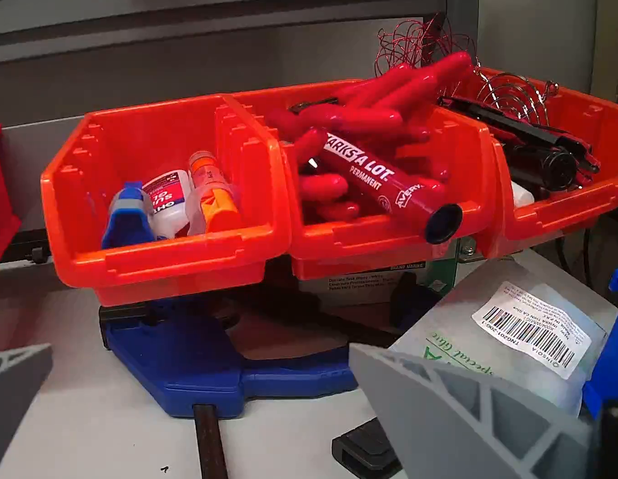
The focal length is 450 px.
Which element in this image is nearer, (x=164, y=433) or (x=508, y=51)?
(x=164, y=433)

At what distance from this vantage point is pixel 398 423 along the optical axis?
9.4cm

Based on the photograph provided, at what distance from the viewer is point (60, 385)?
264 millimetres

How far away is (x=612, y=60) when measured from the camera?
21.48 inches

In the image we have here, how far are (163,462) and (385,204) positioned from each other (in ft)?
0.572

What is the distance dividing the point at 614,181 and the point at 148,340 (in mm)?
291

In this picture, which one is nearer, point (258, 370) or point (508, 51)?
point (258, 370)

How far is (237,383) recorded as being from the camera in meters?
0.246

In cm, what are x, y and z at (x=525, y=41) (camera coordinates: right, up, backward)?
(26.5, 23.4, -54.1)

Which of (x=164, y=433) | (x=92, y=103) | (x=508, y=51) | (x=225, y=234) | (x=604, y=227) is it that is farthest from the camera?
(x=604, y=227)

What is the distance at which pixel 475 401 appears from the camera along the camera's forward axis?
0.273 ft

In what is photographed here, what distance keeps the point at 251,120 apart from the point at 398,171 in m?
0.077

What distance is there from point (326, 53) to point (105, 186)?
315 mm

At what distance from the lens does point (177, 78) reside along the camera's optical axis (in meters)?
0.432

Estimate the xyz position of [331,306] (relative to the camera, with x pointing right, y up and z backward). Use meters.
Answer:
(0.018, -0.049, -0.336)

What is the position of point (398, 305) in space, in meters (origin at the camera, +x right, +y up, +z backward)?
(0.063, -0.046, -0.321)

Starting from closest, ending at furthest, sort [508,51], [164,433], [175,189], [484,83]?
[164,433] < [175,189] < [484,83] < [508,51]

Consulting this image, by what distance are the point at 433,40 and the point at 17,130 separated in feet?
1.178

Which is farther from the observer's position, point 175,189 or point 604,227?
point 604,227

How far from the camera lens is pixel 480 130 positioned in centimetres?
22.2

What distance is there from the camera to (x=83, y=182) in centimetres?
19.2

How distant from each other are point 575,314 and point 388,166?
0.146 m

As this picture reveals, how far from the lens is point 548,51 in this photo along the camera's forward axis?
55.7cm
